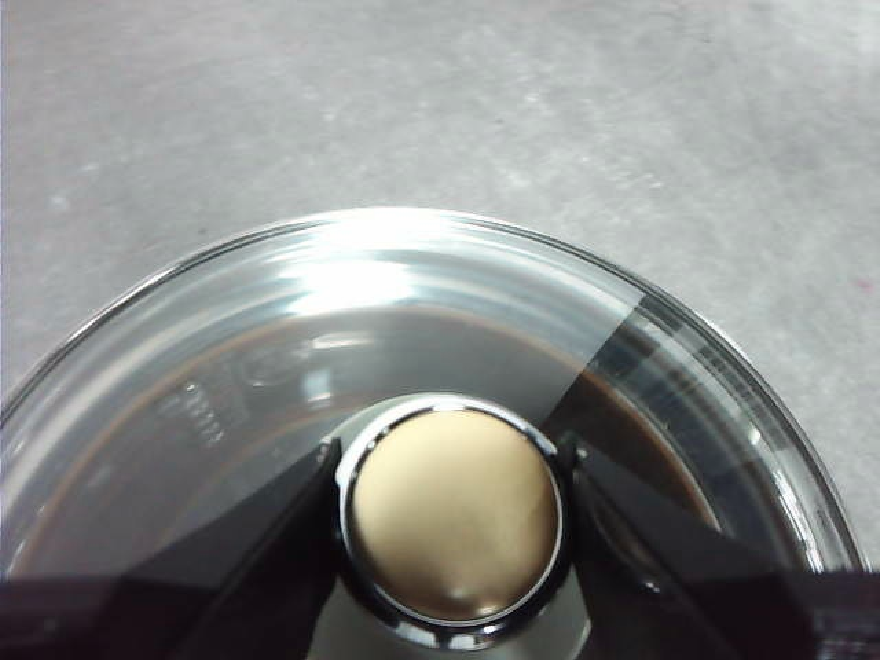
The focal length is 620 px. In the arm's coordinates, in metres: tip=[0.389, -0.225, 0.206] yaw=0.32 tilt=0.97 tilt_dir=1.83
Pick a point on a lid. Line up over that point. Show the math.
Lid: pixel (209, 378)
Spot straight below the gripper: (449, 457)
Offset right in the picture ≈ -0.071 m
Offset up in the picture ≈ 0.046 m
Picture right, in the arm's axes = (cos(yaw), sin(yaw)) = (cos(0.32), sin(0.32)) = (0.949, 0.315)
Picture up, in the arm's axes = (-sin(yaw), cos(yaw)) = (-0.315, 0.949)
Move = offset right * picture right + offset up * picture up = -0.071 * (0.949, 0.315) + 0.046 * (-0.315, 0.949) = (-0.082, 0.021) m
Target = tip + move = (0.389, -0.225) + (-0.082, 0.021) = (0.307, -0.204) m
Length of the move = sqrt((-0.082)^2 + 0.021^2) = 0.085 m
Lined up before moving (within 0.02 m)? 0.085 >= 0.02, so no
